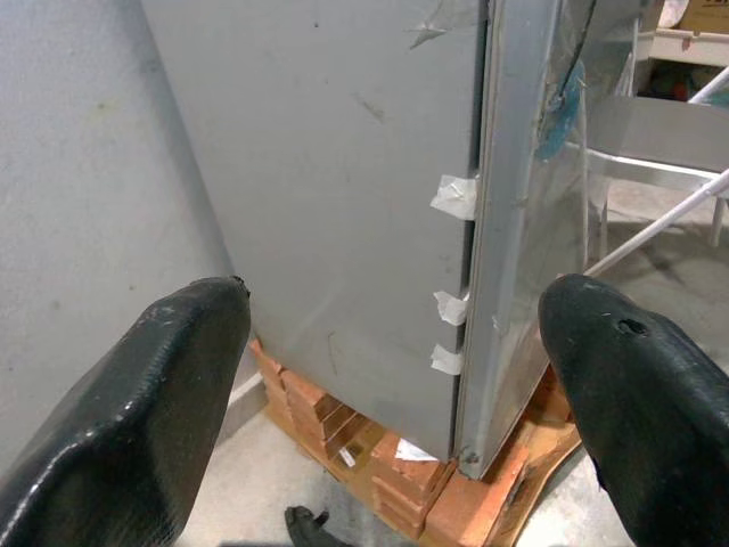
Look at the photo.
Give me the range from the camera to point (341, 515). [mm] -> 801 mm
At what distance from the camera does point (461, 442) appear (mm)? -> 586 mm
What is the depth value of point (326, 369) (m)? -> 0.710 m
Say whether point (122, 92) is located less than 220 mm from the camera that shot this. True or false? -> false
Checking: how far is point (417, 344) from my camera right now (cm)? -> 51.2 cm
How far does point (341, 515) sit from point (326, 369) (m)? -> 0.286 m
